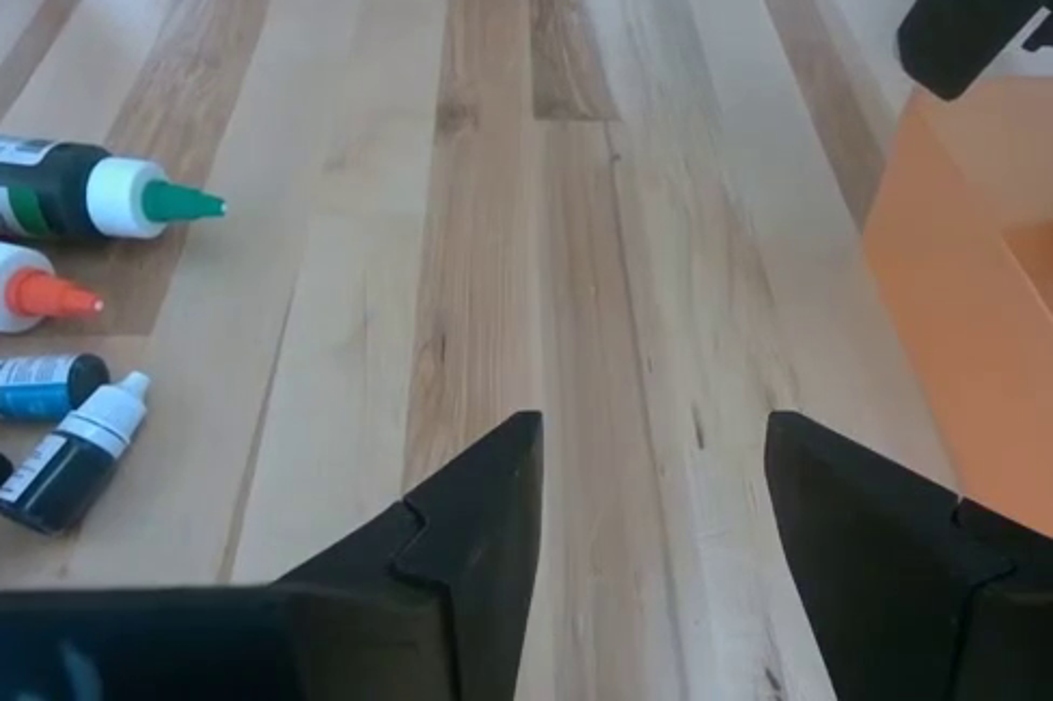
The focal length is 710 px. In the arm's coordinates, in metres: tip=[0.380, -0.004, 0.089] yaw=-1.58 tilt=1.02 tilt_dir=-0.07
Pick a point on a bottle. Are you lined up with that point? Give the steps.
Bottle: at (29, 186)
Spot straight below the gripper: (589, 616)
Gap right in the picture ≈ -0.187 m
Gap up in the picture ≈ 0.120 m
Picture right, in the arm's axes = (cos(yaw), sin(yaw)) = (cos(-1.58), sin(-1.58)) = (-0.009, -1.000)
Picture up, in the arm's axes = (-sin(yaw), cos(yaw)) = (1.000, -0.009)
Move = gap right × picture right + gap up × picture up = -0.187 × (-0.009, -1.000) + 0.120 × (1.000, -0.009) = (0.122, 0.186) m
New position = tip + move = (0.380, -0.004) + (0.122, 0.186) = (0.502, 0.182) m
Distance to move = √(0.122² + 0.186²) = 0.222 m
Lined up (within 0.02 m)? 0.222 ≥ 0.02, so no
